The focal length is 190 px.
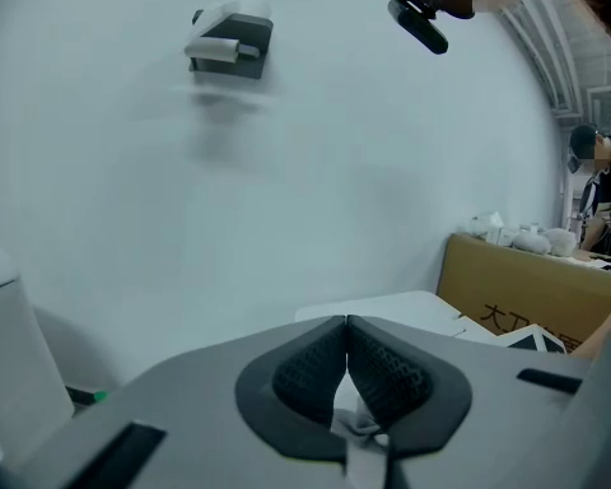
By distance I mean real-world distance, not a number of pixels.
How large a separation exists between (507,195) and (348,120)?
105.9cm

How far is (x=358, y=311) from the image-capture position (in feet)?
1.387

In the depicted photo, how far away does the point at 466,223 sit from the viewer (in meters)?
0.649

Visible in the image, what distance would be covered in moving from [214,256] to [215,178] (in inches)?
7.08

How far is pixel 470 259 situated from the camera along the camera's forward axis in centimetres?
54.8

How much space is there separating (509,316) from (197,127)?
1023 mm

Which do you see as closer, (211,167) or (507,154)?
(211,167)

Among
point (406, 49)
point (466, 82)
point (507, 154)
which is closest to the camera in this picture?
point (406, 49)

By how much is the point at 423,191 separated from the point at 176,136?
28.64 inches

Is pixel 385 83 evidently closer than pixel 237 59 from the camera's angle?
No

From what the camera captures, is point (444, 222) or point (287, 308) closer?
point (287, 308)

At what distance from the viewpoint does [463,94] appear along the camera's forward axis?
49.4cm

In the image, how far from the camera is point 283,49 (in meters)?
0.359

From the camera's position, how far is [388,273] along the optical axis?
23.65 inches

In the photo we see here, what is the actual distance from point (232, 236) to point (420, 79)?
785mm

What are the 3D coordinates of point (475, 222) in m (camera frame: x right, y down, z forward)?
(0.700, -0.078, 0.605)

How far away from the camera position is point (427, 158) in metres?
0.528

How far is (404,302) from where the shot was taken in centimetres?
45.0

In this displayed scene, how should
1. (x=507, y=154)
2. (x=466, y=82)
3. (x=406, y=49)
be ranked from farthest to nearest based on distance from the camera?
(x=507, y=154), (x=466, y=82), (x=406, y=49)

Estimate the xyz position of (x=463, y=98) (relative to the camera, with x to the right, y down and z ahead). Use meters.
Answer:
(0.647, -0.616, 0.499)

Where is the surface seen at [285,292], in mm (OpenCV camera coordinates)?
(-54, 128, 525)

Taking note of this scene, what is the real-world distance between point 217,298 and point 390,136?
2.155 ft

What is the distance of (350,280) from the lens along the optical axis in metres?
0.569
